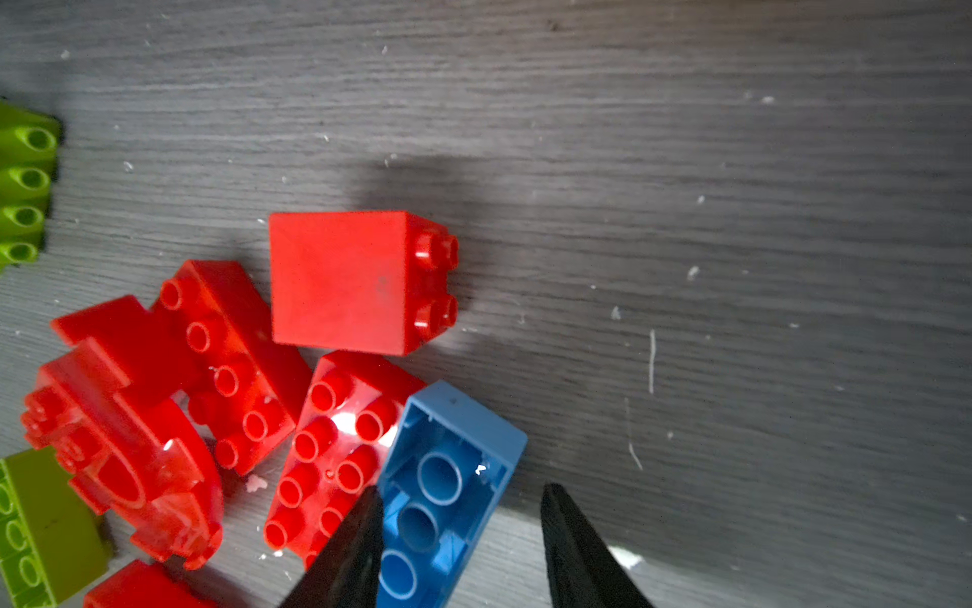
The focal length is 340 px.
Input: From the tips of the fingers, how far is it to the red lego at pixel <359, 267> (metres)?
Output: approx 0.07 metres
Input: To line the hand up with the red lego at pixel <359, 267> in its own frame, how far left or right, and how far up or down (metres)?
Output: left: 0.03 metres, up: 0.06 metres
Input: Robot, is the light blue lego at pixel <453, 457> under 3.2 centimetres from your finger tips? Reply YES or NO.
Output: YES
